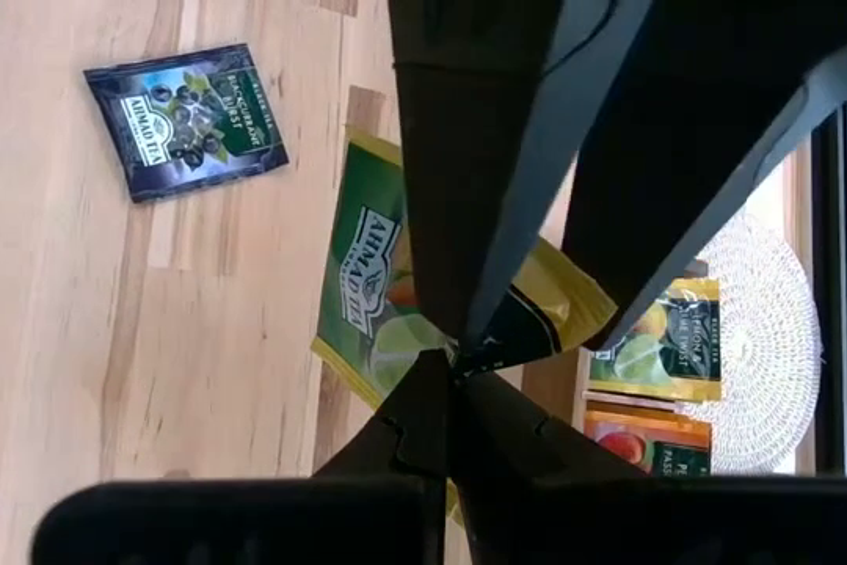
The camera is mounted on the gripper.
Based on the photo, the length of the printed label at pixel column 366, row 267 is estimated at 1.1 inches.
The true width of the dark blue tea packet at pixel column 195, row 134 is 2.9 inches.
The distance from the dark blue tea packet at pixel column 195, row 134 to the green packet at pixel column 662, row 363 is 10.4 inches.
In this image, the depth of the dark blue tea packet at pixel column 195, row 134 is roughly 9.6 inches.
